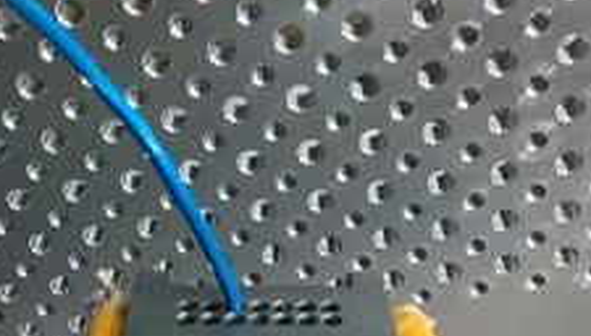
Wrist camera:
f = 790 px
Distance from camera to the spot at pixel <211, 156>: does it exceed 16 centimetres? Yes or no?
yes
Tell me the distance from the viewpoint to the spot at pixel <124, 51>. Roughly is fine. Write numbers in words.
twenty-three centimetres
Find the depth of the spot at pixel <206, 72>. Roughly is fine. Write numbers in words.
twenty-four centimetres
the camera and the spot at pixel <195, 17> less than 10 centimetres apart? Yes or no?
no
